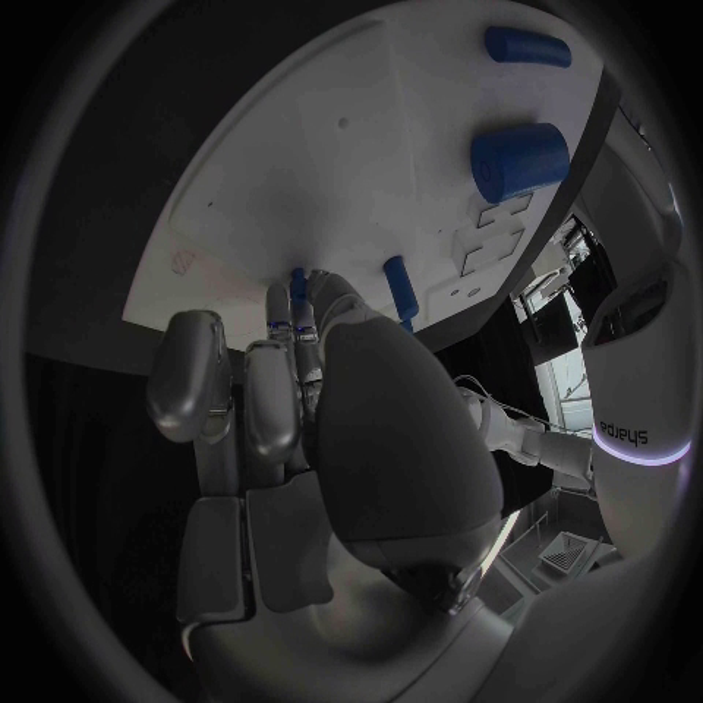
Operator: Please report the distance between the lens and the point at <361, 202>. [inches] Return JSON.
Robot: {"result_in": 3.5}
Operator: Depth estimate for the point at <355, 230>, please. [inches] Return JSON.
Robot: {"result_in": 4.2}
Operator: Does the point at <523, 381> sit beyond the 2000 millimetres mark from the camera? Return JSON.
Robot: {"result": false}
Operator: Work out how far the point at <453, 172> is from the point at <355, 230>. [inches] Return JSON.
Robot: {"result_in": 2.8}
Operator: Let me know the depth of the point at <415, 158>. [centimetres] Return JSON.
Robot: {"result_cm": 8.3}
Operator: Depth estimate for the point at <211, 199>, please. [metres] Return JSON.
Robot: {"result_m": 0.060}
